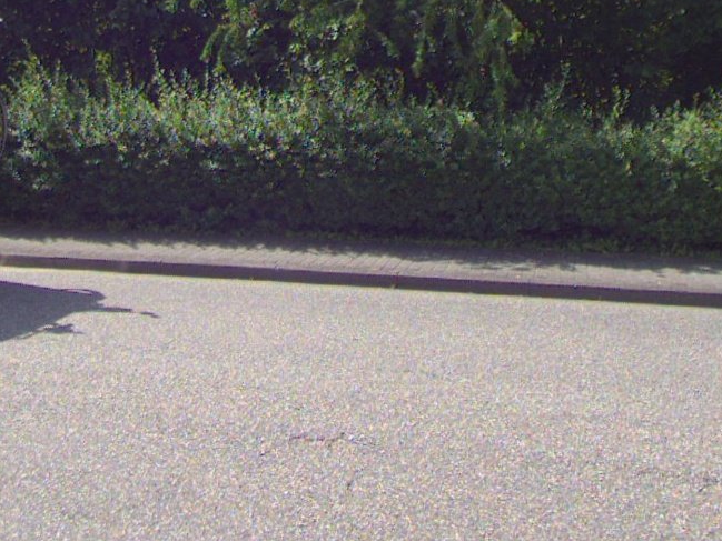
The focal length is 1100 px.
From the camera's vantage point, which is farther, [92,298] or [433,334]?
[92,298]

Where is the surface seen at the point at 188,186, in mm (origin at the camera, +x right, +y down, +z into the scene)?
(-1700, -788, 10645)

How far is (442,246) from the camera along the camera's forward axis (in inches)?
386

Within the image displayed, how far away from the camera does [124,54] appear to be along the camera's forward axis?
13.3 metres

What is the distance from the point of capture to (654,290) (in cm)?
860

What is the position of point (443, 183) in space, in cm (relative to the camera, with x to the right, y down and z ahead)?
(72, -77, 1018)

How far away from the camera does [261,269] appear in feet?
29.7

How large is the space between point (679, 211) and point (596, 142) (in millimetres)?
870

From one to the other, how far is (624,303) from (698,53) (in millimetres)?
5365

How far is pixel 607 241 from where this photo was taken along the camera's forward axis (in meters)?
10.1

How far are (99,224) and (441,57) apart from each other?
411 cm

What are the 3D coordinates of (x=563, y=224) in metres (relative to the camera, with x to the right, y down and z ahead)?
(1.78, -0.41, 10.37)

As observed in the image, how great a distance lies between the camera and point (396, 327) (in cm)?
692

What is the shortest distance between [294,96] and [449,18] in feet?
7.30

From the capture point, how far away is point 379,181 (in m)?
10.3

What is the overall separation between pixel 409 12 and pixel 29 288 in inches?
196

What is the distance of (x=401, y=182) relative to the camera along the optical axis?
10304mm

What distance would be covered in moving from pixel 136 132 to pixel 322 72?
250 centimetres

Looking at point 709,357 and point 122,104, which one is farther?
point 122,104

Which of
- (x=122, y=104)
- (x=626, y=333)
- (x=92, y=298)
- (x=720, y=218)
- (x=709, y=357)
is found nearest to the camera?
(x=709, y=357)

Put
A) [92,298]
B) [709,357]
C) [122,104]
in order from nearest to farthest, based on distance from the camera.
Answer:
[709,357]
[92,298]
[122,104]

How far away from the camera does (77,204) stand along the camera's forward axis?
1100 centimetres
